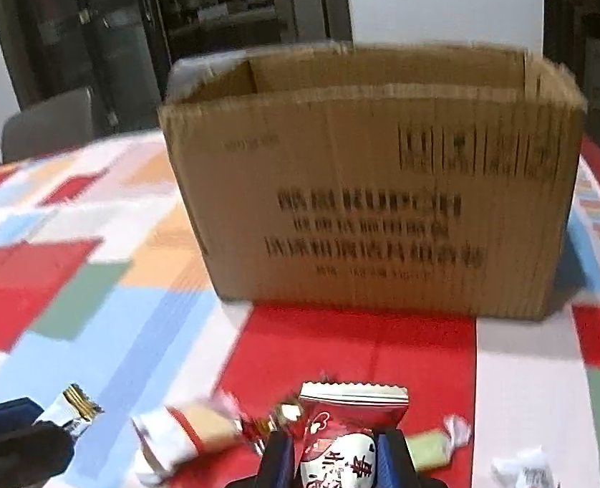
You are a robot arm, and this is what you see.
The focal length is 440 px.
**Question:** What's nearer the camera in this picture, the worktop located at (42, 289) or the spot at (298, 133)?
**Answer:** The spot at (298, 133) is in front.

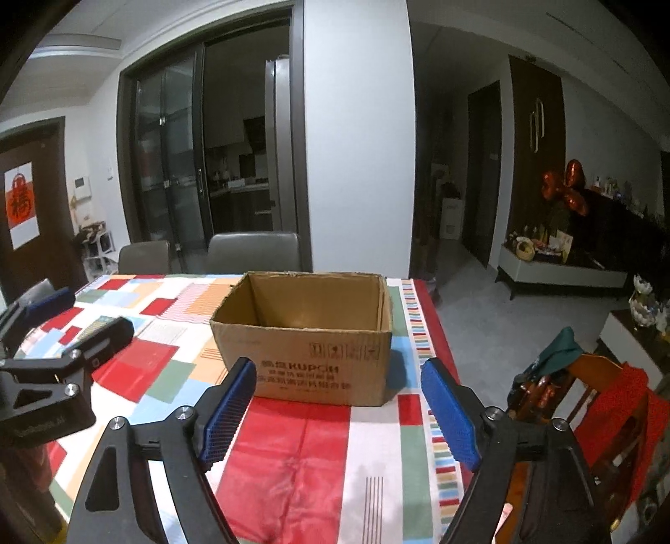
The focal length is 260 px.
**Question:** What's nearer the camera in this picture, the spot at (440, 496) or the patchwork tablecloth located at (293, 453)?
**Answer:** The spot at (440, 496) is in front.

